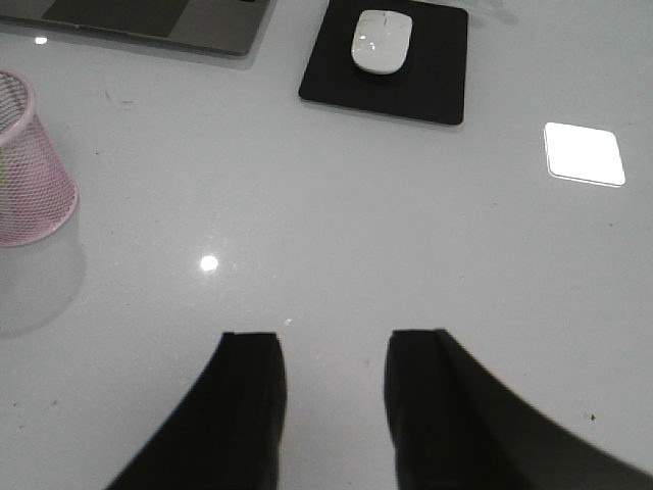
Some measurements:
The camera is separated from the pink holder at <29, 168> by 34.5 cm.
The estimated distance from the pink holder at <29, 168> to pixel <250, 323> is 18.4 cm.
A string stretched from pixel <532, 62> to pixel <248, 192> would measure 35.9 cm.
